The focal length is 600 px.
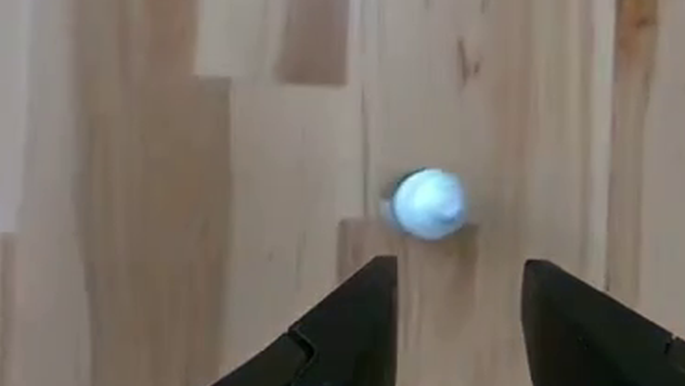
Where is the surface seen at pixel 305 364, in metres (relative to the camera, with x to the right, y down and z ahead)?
(-0.004, 0.019, 0.067)

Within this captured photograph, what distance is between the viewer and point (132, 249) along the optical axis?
179 mm

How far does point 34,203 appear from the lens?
0.177m

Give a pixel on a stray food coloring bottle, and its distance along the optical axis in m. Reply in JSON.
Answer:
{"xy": [427, 203], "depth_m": 0.174}

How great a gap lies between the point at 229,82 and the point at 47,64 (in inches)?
1.94

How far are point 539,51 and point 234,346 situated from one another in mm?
133

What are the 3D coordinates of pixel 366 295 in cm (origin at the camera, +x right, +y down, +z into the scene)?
(0.4, 1.5, 8.6)

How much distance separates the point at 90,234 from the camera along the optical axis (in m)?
0.178

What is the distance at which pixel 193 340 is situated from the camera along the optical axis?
18.1 cm

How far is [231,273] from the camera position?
182 millimetres

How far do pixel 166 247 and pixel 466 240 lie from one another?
0.295 feet

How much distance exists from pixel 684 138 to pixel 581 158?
40 millimetres

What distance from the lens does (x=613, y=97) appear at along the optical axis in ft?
0.636

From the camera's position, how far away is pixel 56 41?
0.179 metres

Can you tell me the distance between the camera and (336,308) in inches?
3.23
